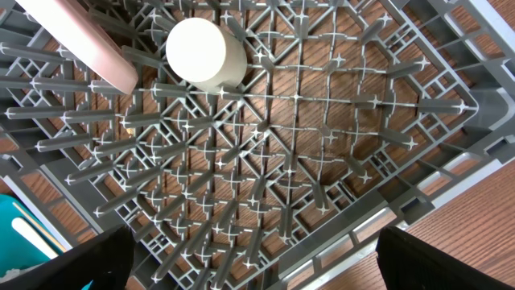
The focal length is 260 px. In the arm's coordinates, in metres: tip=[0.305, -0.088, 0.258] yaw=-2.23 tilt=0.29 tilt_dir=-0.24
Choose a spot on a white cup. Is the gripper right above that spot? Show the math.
White cup: at (206, 56)
Going straight down, the gripper lands at: (280, 140)
Offset right in the image: about -0.065 m
Offset up in the image: about 0.091 m
Image right, in the arm's axes = (cos(yaw), sin(yaw)) = (cos(-2.23), sin(-2.23)) = (-0.612, -0.790)
Image up, in the arm's axes = (-sin(yaw), cos(yaw)) = (0.790, -0.612)
Move = offset right * image right + offset up * image up = -0.065 * (-0.612, -0.790) + 0.091 * (0.790, -0.612) = (0.112, -0.004) m
Goal = tip + move = (0.305, -0.088) + (0.112, -0.004) = (0.417, -0.092) m
Length of the move = sqrt(0.112^2 + (-0.004)^2) = 0.112 m
Lined up (within 0.02 m)? 0.112 >= 0.02, so no
